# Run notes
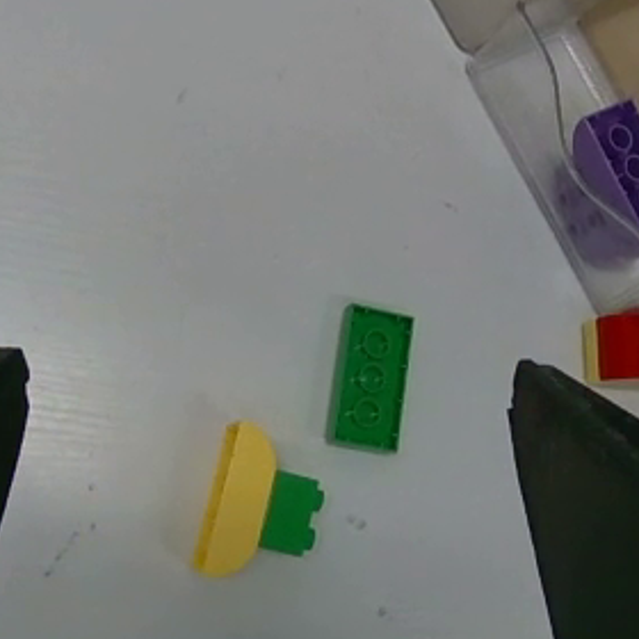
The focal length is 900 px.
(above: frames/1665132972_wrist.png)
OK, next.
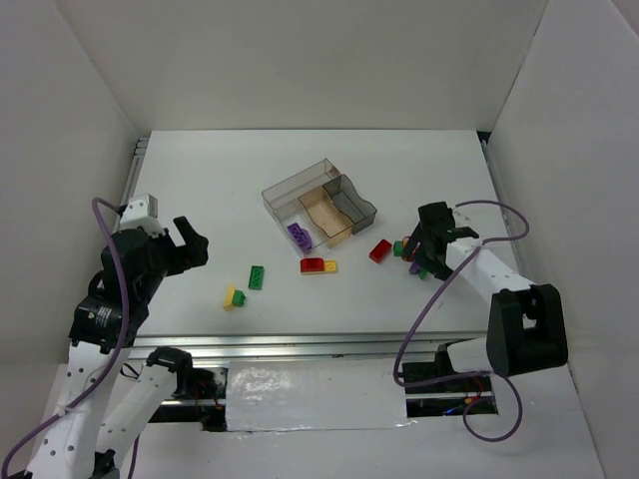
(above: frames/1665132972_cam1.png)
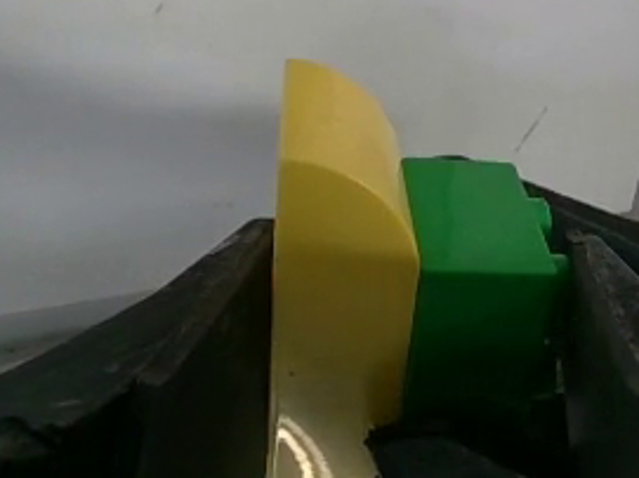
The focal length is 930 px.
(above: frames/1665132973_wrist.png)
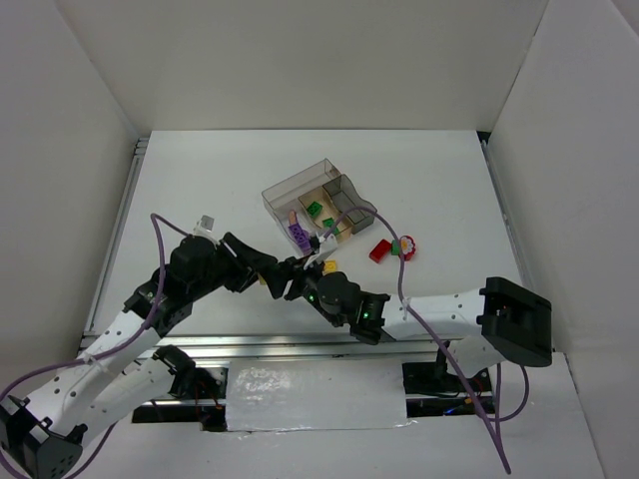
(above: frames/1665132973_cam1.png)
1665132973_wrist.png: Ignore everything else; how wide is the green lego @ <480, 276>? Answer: ~2.1 centimeters
